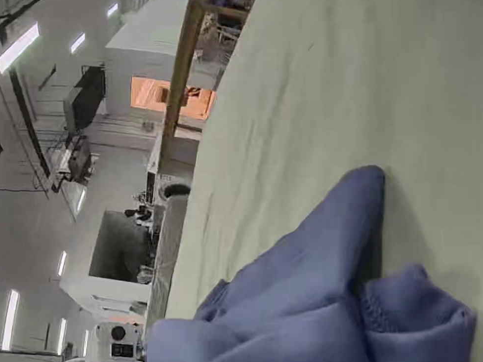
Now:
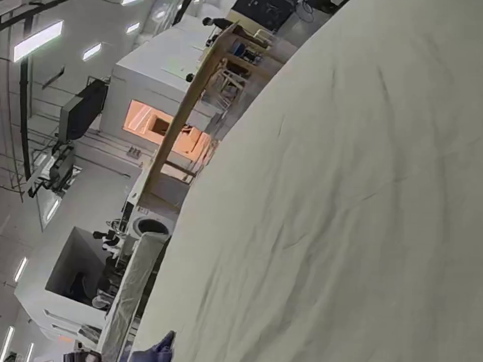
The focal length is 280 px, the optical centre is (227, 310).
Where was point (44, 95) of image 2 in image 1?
[43, 95]
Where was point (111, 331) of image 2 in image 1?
[153, 300]
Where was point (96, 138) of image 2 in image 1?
[106, 122]
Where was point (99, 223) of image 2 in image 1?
[128, 201]
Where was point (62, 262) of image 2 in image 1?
[101, 247]
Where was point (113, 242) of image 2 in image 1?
[146, 216]
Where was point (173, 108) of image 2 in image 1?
[171, 73]
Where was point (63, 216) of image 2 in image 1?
[91, 202]
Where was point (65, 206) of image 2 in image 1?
[91, 193]
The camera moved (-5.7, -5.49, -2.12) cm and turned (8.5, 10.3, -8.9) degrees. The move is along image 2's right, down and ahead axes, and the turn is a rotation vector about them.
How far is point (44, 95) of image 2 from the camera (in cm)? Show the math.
Match in image 1: (43, 95)
Lens distortion: too large to triangulate
Depth by eye ≈ 453.7 cm
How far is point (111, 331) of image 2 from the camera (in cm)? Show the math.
Match in image 1: (153, 300)
Lens distortion: too large to triangulate
Depth by eye ≈ 179.4 cm
